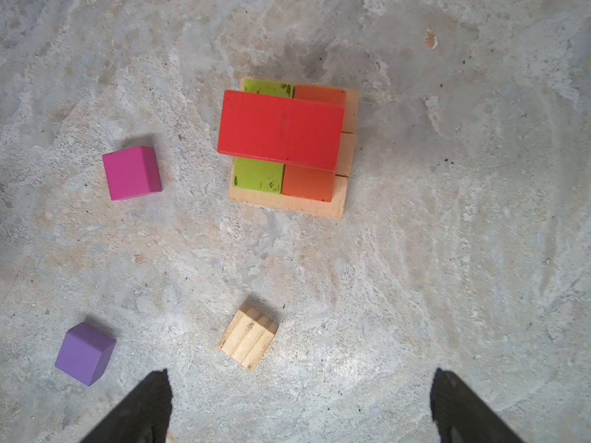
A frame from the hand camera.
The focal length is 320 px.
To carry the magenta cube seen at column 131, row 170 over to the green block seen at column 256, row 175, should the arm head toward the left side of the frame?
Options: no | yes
no
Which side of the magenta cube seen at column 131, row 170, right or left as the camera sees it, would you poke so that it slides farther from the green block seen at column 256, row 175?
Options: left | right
right
